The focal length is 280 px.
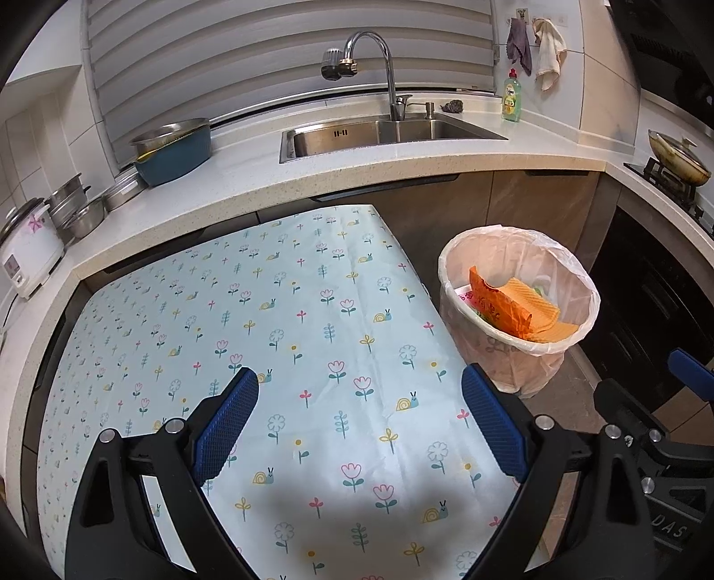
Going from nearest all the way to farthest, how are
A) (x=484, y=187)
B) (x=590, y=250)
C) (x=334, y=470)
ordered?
(x=334, y=470), (x=484, y=187), (x=590, y=250)

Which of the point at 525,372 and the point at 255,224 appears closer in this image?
the point at 525,372

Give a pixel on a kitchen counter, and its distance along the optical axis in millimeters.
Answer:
[402,165], 461 millimeters

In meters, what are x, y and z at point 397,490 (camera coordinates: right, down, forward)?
(0.030, 0.150, 0.163)

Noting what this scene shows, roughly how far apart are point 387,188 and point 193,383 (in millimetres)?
442

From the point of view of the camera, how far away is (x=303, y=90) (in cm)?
80.0

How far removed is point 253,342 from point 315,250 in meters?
0.164

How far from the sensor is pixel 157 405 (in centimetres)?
22.7

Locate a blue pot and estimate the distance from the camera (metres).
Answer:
(174, 151), 0.572 metres

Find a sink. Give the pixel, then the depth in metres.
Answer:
(384,134), 0.850 metres

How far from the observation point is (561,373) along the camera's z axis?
88.9 centimetres

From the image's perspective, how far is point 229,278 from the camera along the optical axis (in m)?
0.368

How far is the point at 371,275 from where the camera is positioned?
33.3 cm

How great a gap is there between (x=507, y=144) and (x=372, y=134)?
19.13 inches

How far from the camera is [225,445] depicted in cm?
7.6

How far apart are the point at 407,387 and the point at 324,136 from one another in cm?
86.8

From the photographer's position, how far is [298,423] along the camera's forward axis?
212mm

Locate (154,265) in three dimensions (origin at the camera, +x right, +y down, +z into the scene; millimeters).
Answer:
(-409, -49, 442)

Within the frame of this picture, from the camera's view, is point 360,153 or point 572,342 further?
point 360,153

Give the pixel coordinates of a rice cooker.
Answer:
(27, 250)

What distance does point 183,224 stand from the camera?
1.403ft
